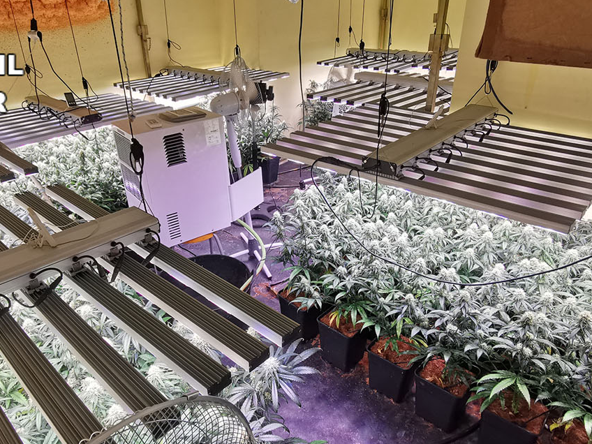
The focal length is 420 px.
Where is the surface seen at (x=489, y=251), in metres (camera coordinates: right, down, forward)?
(1.46, 0.21, 3.31)

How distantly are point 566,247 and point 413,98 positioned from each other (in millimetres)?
1957

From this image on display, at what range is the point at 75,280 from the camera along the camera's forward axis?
45.2 inches

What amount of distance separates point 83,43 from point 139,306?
6150 millimetres

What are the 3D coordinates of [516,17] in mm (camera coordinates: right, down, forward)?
(350, -328, 667)

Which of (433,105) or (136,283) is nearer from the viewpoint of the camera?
(136,283)

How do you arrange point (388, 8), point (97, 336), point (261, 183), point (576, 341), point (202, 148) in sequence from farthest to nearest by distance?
point (388, 8) → point (261, 183) → point (202, 148) → point (576, 341) → point (97, 336)

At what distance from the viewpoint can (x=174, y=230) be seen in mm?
3202

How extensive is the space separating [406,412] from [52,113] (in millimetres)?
4193

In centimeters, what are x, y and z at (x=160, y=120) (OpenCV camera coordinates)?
(-101, -76, 296)

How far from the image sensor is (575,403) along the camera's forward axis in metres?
2.57

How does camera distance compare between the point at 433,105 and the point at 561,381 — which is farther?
the point at 433,105

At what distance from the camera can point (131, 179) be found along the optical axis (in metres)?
3.11

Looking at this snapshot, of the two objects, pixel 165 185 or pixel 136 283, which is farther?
pixel 165 185

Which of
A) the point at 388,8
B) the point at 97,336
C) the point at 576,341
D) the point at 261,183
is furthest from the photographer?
the point at 388,8

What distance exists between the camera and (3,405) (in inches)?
89.0

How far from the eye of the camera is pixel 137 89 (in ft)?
18.6

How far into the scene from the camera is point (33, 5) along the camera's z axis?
516cm

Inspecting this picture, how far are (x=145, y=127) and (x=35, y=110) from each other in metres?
2.44

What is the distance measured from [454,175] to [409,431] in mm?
1818

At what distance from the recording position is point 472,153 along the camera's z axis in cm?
298

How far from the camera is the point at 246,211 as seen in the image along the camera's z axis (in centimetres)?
375

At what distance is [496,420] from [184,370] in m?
2.54
